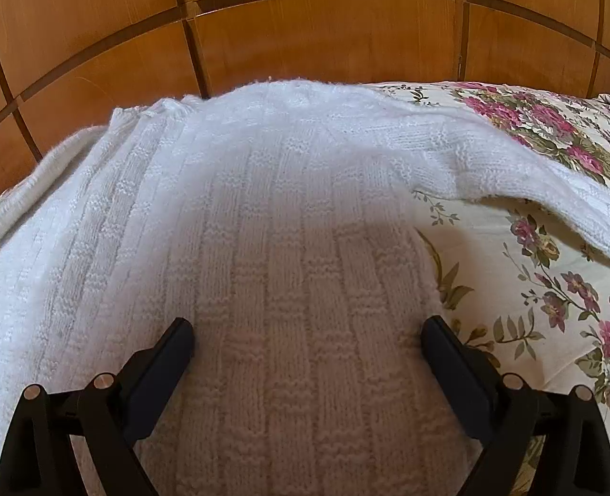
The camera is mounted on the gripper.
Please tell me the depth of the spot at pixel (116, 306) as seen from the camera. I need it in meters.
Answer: 0.122
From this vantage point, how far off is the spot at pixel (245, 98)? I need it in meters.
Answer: 0.243
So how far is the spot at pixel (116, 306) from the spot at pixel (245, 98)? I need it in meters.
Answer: 0.211
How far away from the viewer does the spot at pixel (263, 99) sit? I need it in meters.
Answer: 0.236
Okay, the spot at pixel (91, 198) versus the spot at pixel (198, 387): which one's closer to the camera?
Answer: spot at pixel (198, 387)
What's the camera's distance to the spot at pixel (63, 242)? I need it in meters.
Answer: 0.152
